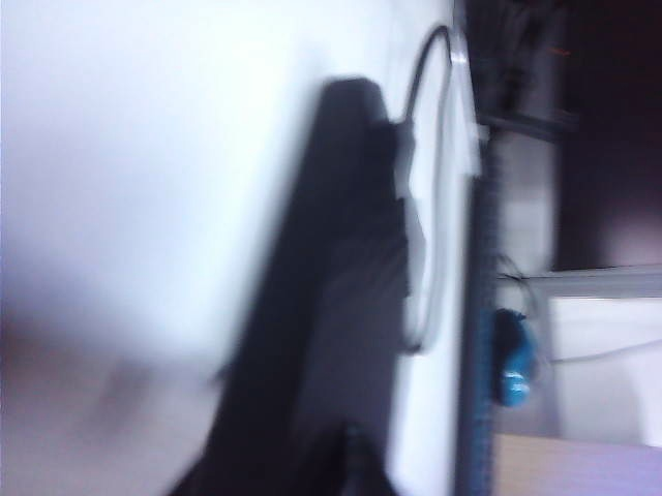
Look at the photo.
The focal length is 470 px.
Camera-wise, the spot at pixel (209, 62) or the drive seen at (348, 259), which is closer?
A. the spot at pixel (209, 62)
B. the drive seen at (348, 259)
A. the spot at pixel (209, 62)
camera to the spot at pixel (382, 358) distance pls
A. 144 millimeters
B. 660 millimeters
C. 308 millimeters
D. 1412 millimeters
A. 144 millimeters
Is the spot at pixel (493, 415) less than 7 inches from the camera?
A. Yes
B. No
B. No
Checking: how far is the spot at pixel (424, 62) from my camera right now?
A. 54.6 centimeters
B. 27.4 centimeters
B. 27.4 centimeters
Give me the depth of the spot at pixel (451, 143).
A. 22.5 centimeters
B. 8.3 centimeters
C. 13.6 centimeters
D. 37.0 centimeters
D. 37.0 centimeters
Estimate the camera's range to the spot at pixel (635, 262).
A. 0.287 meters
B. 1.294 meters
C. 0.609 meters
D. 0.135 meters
C. 0.609 meters
